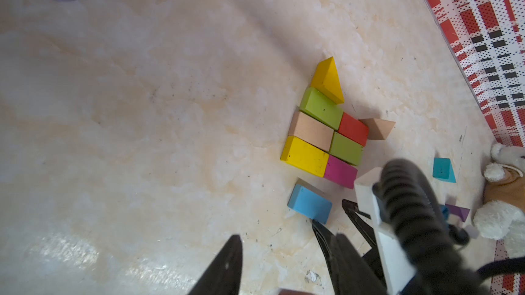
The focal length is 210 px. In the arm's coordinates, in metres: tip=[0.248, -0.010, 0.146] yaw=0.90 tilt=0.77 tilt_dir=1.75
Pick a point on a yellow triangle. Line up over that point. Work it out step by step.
Yellow triangle: at (324, 81)
Where the gripper would land: (214, 194)
Gap right in the picture ≈ 0.119 m
Gap up in the picture ≈ 0.119 m
Picture right, in the arm's axes = (cos(yaw), sin(yaw)) = (cos(0.90), sin(0.90)) = (0.622, 0.783)
Picture up, in the arm's axes = (-sin(yaw), cos(yaw)) = (-0.783, 0.622)
Move = gap right × picture right + gap up × picture up = 0.119 × (0.622, 0.783) + 0.119 × (-0.783, 0.622) = (-0.019, 0.167) m
New position = tip + move = (0.248, -0.010) + (-0.019, 0.167) = (0.229, 0.157) m
Length of the move = √((-0.019)² + 0.167²) = 0.168 m
Lined up before moving (within 0.02 m)? 0.168 ≥ 0.02, so no
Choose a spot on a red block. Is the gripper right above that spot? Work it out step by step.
Red block: at (353, 128)
Where the gripper would land: (214, 194)
Gap right in the picture ≈ 0.187 m
Gap up in the picture ≈ 0.069 m
Picture right, in the arm's axes = (cos(yaw), sin(yaw)) = (cos(0.90), sin(0.90)) = (0.622, 0.783)
Picture up, in the arm's axes = (-sin(yaw), cos(yaw)) = (-0.783, 0.622)
Move = gap right × picture right + gap up × picture up = 0.187 × (0.622, 0.783) + 0.069 × (-0.783, 0.622) = (0.062, 0.189) m
New position = tip + move = (0.248, -0.010) + (0.062, 0.189) = (0.310, 0.179) m
Length of the move = √(0.062² + 0.189²) = 0.199 m
Lined up (within 0.02 m)? 0.199 ≥ 0.02, so no
